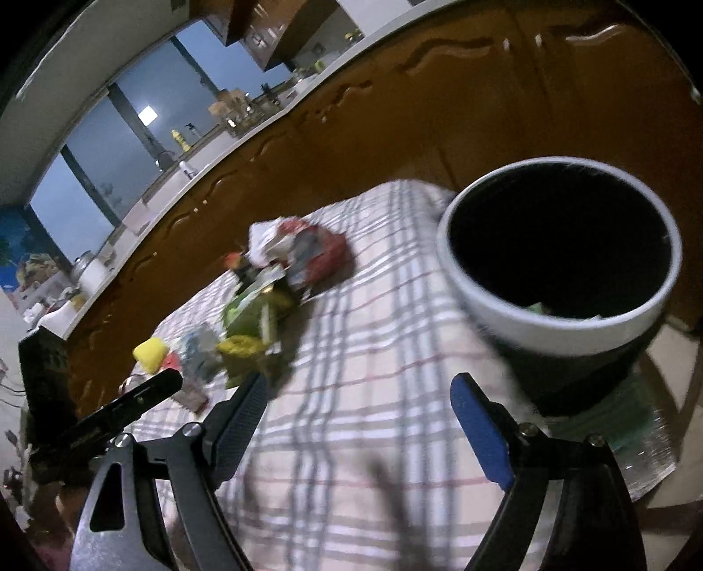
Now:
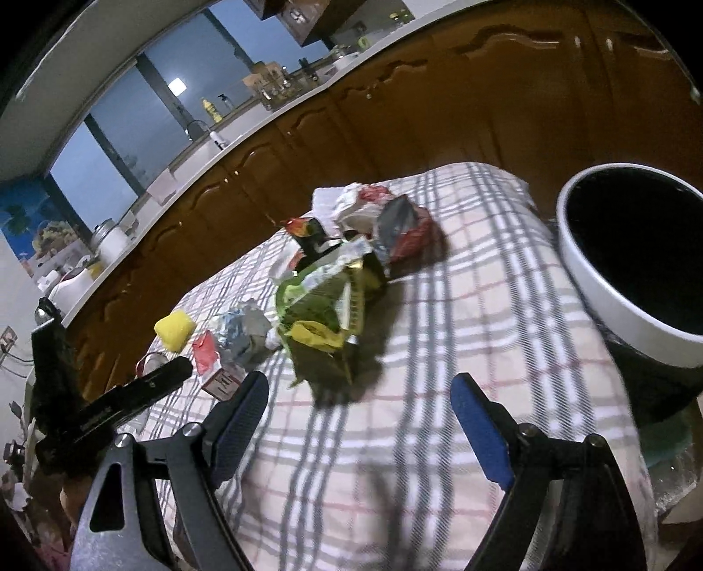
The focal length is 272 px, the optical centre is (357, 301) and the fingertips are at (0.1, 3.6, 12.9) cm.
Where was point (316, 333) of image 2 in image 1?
[240, 345]
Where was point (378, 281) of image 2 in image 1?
[289, 301]
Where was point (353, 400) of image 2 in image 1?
[272, 397]
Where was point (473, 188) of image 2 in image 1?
[386, 208]
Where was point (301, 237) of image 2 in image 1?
[236, 269]
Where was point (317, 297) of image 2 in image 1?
[248, 316]
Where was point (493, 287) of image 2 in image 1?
[382, 297]
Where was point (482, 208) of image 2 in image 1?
[386, 227]
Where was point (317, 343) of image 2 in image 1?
[235, 352]
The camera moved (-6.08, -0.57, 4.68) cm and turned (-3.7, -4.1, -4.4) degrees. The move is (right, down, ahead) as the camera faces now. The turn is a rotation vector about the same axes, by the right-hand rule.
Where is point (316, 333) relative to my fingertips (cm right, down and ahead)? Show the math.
In image 1: (240, 345)
Lens distortion: too large to triangulate
Depth by eye ≈ 18.6 cm
Right of the camera = (x − centre x) × depth / focal length = (316 − 357) × 18.6 / 272 = -2.8 cm
Down from the camera = (y − centre y) × depth / focal length = (333 − 301) × 18.6 / 272 = 2.2 cm
Offset = (right, down, depth) − fingertips = (-2.8, 2.2, 18.6) − (0.1, 3.6, 12.9) = (-2.9, -1.4, 5.7) cm
Between the fingers? no
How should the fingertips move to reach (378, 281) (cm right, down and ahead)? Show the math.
In image 1: (289, 301)
Lens distortion: small
Corrected for the turn = (289, 301) rotated by (3.7, 4.1, 4.4) degrees = (310, 279)
Disparity in x = 310 − 378 = -68 px
Pixels from centre = 310 − 357 = -47 px
Depth = (focal length × move right − pixels from centre × move ahead) / disparity = (272 × (-6.08) − (-47) × 4.68) / (-68) = (-1653.76 − (-219.96)) / (-68) = -1433.8 / (-68) = 21.1 cm
Right of the camera = (x − centre x) × depth / focal length = (378 − 357) × 21.1 / 272 = 1.6 cm
Down from the camera = (y − centre y) × depth / focal length = (281 − 301) × 21.1 / 272 = -1.6 cm
Offset = (right, down, depth) − fingertips = (1.6, -1.6, 21.1) − (0.1, 3.6, 12.9) = (1.5, -5.2, 8.2) cm
Between the fingers? no
